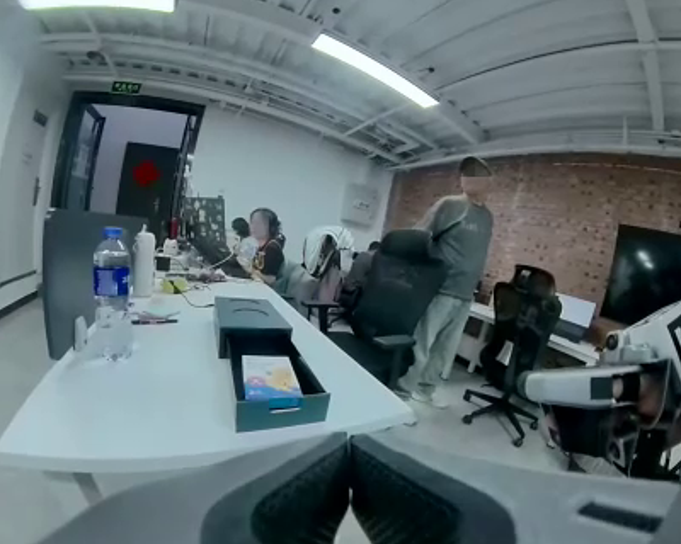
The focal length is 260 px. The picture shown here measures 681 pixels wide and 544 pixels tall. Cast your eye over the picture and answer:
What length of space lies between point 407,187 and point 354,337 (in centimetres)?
344.0

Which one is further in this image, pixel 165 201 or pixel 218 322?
pixel 165 201

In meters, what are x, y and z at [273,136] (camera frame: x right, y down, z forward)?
(-0.963, -1.971, 3.534)

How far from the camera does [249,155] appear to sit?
3.431m

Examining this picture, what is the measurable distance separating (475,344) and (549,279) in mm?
1484

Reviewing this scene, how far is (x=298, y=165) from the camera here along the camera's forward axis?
378.9cm

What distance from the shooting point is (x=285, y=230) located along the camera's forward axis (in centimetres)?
384.2

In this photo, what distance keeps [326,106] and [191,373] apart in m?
3.738

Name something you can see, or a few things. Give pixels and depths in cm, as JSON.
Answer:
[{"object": "container", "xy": [252, 322], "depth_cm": 51.9}, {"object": "package", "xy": [269, 381], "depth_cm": 37.3}]

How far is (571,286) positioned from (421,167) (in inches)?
113.80

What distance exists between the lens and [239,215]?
3498 mm

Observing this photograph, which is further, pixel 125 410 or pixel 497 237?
pixel 497 237

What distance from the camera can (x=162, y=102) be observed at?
271.9 cm

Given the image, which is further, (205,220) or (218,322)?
(205,220)

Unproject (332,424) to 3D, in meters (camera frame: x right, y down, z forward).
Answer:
(-0.013, 0.221, 0.333)

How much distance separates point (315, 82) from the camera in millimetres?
2598

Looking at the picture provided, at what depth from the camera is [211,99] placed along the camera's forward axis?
118.81 inches

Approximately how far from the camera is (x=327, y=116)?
348.0 centimetres
